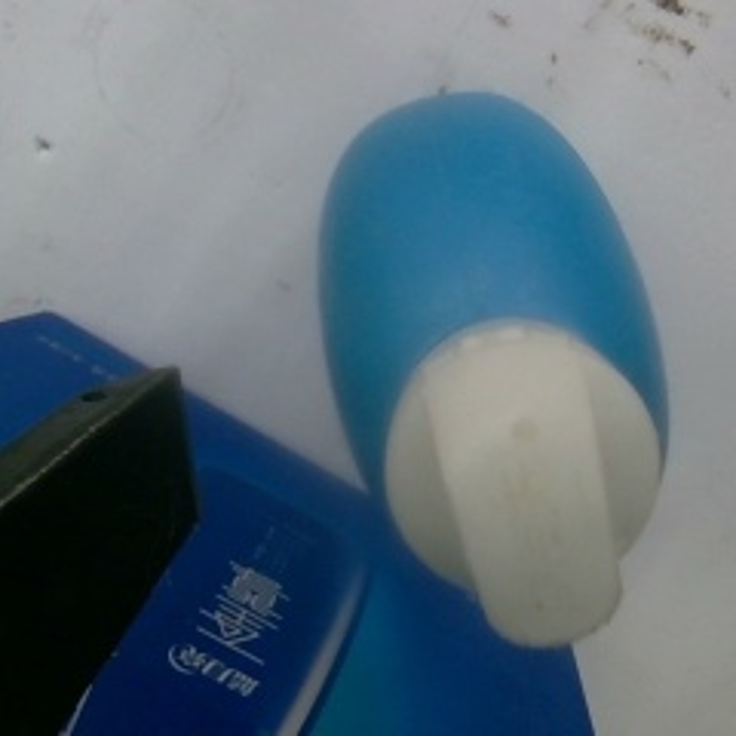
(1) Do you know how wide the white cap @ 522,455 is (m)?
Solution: 0.031 m
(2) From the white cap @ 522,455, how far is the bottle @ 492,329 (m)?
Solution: 0.019 m
